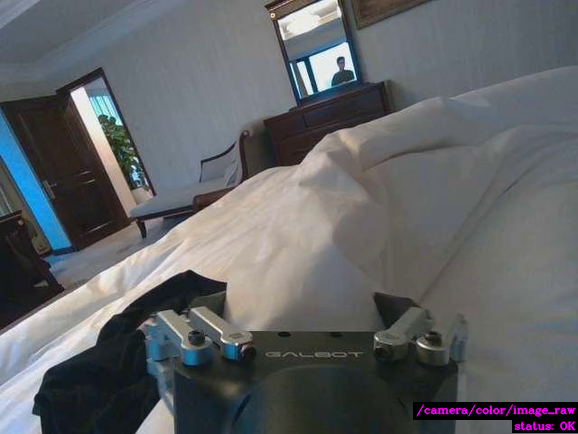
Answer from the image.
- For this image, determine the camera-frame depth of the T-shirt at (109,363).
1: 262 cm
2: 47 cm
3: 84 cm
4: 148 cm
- 2: 47 cm
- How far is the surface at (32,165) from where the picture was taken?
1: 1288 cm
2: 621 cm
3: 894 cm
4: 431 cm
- 4: 431 cm
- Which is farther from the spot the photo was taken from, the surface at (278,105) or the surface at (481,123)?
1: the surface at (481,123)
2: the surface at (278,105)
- 2: the surface at (278,105)
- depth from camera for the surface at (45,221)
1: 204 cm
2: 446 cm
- 2: 446 cm
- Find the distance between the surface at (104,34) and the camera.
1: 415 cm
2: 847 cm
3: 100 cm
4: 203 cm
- 1: 415 cm
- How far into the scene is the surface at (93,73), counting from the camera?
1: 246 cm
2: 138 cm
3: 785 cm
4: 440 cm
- 4: 440 cm
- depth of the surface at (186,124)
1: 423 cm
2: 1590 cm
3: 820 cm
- 1: 423 cm
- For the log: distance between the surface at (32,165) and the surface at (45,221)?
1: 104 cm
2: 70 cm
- 2: 70 cm
